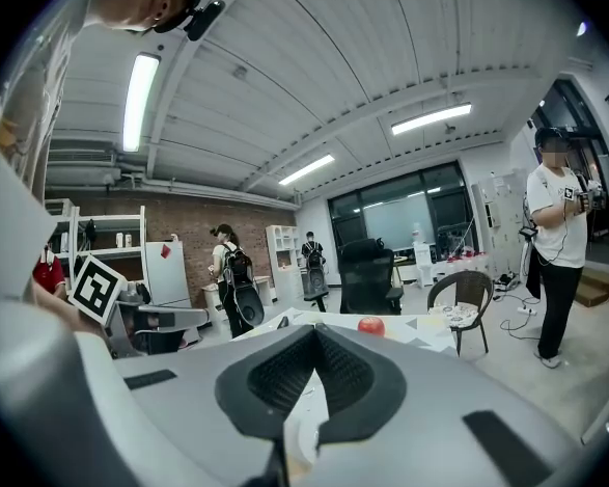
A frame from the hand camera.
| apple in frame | yes |
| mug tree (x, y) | not in frame |
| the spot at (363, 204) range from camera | 4.02 metres |
